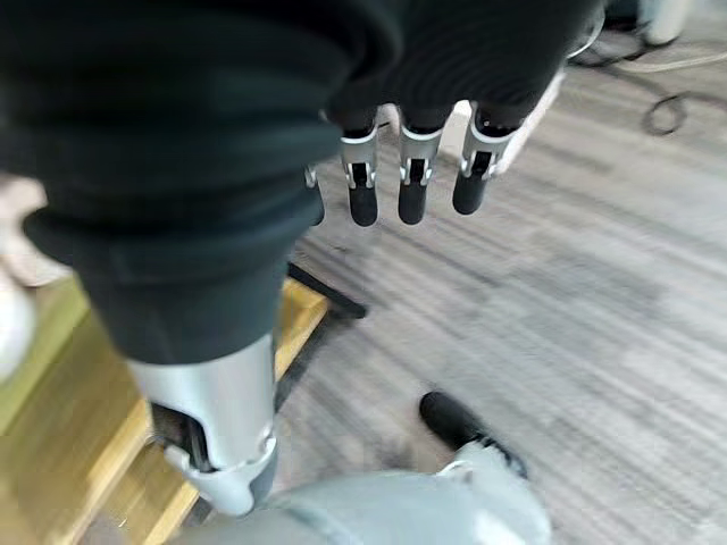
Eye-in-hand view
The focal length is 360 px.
Which object, pixel (657, 417) or pixel (679, 172), has more distance to the camera?
Pixel (679, 172).
Quick check: how far is pixel (612, 108) from pixel (657, 417)?
21 in.
Where along the depth axis is pixel (667, 476), counting from the camera?
19 in.
Please report the distance between the lens and pixel (350, 345).
27 in.
Of pixel (545, 409) and pixel (612, 108), which has the smaller depth?
Pixel (545, 409).
Camera distance of pixel (686, 462)?
19 in.
